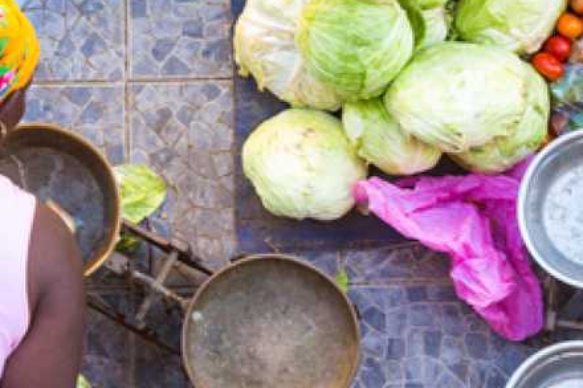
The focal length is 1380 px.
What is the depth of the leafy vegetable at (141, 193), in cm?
350.2
